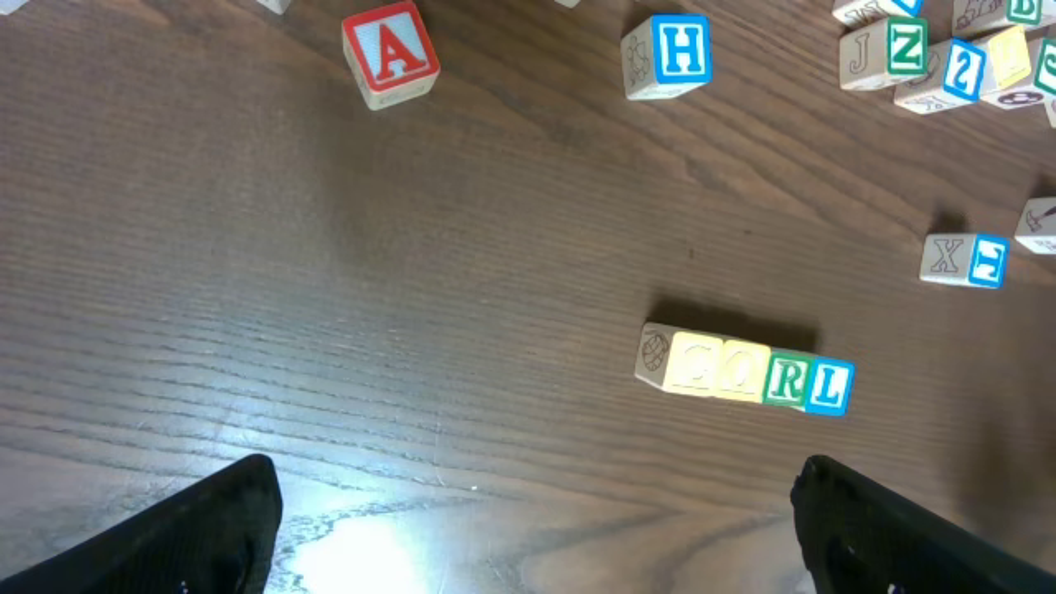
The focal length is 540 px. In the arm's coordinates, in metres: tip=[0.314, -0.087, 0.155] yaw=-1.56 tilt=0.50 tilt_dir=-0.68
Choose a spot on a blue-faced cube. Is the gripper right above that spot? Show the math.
Blue-faced cube: pixel (665, 50)
Spot straight below the gripper: (412, 343)
Error right in the picture ~ 0.107 m
Error up in the picture ~ 0.135 m
Picture right, in the arm's axes = (cos(yaw), sin(yaw)) = (cos(-1.56), sin(-1.56)) = (0.011, -1.000)
Picture up, in the arm's axes = (-sin(yaw), cos(yaw)) = (1.000, 0.011)
Move = error right * picture right + error up * picture up = 0.107 * (0.011, -1.000) + 0.135 * (1.000, 0.011) = (0.136, -0.106) m
Target = tip + move = (0.314, -0.087) + (0.136, -0.106) = (0.450, -0.193) m
Distance to move = sqrt(0.136**2 + (-0.106)**2) = 0.172 m
Lined up (within 0.02 m)? 0.172 >= 0.02, so no
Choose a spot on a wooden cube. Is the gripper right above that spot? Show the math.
Wooden cube: pixel (390, 55)
Spot straight below the gripper: (412, 343)
Error right in the picture ~ -0.012 m
Error up in the picture ~ 0.118 m
Picture right, in the arm's axes = (cos(yaw), sin(yaw)) = (cos(-1.56), sin(-1.56)) = (0.011, -1.000)
Picture up, in the arm's axes = (-sin(yaw), cos(yaw)) = (1.000, 0.011)
Move = error right * picture right + error up * picture up = -0.012 * (0.011, -1.000) + 0.118 * (1.000, 0.011) = (0.118, 0.013) m
Target = tip + move = (0.314, -0.087) + (0.118, 0.013) = (0.432, -0.074) m
Distance to move = sqrt(0.118**2 + 0.013**2) = 0.119 m
Lined up (within 0.02 m)? 0.119 >= 0.02, so no
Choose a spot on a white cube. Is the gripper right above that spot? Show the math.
White cube: pixel (1028, 238)
Spot straight below the gripper: (412, 343)
Error right in the picture ~ 0.414 m
Error up in the picture ~ 0.060 m
Picture right, in the arm's axes = (cos(yaw), sin(yaw)) = (cos(-1.56), sin(-1.56)) = (0.011, -1.000)
Picture up, in the arm's axes = (-sin(yaw), cos(yaw)) = (1.000, 0.011)
Move = error right * picture right + error up * picture up = 0.414 * (0.011, -1.000) + 0.060 * (1.000, 0.011) = (0.065, -0.413) m
Target = tip + move = (0.314, -0.087) + (0.065, -0.413) = (0.379, -0.500) m
Distance to move = sqrt(0.065**2 + (-0.413)**2) = 0.418 m
Lined up (within 0.02 m)? 0.418 >= 0.02, so no
